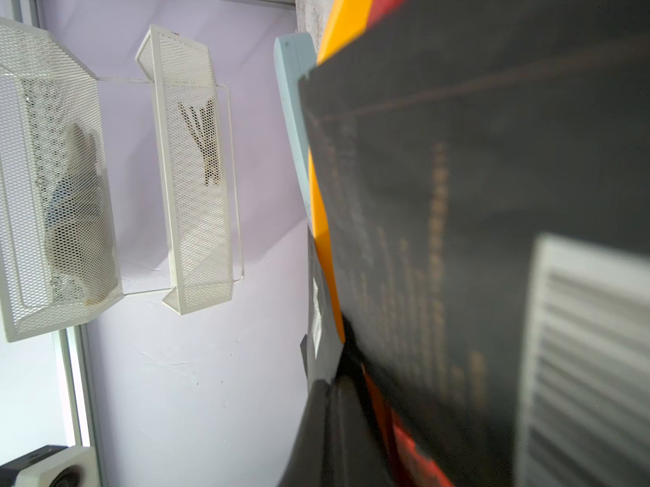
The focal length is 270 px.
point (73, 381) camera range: 45.2cm
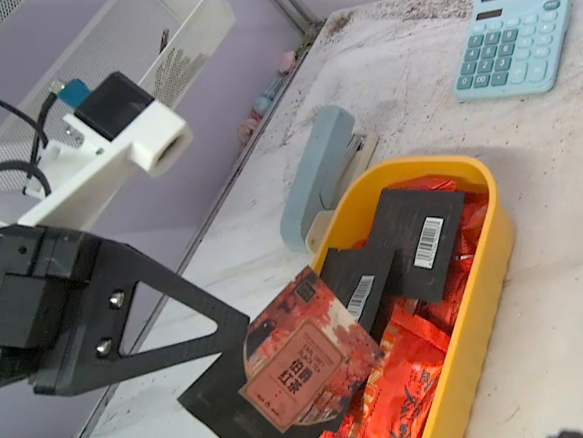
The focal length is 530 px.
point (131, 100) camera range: 31.4cm
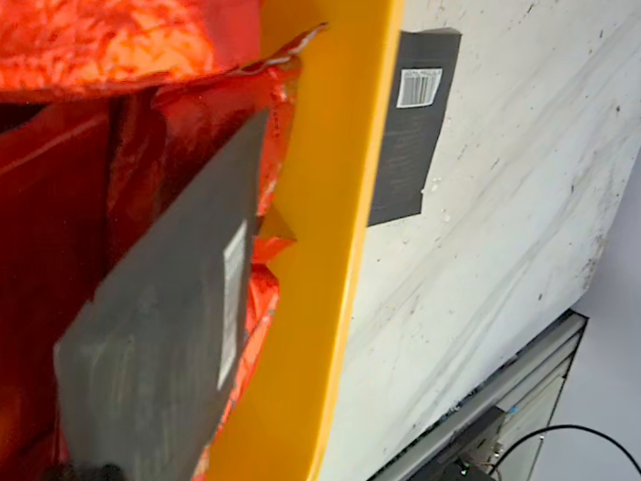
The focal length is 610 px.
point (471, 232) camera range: 45.9cm
